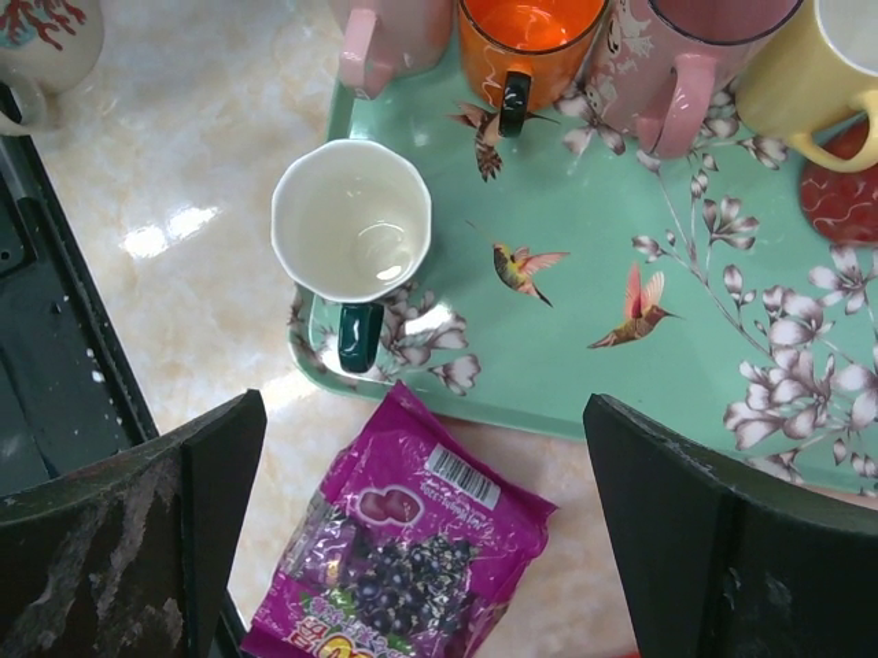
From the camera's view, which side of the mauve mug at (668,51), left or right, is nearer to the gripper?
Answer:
left
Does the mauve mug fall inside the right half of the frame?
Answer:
yes
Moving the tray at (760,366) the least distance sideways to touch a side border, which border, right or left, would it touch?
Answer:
right
